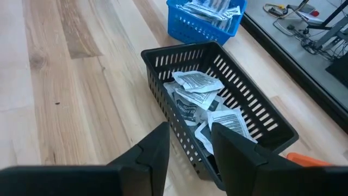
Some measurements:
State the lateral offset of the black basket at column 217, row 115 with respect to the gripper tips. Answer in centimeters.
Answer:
4.0 centimeters right
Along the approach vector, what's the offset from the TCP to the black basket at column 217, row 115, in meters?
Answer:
0.091 meters
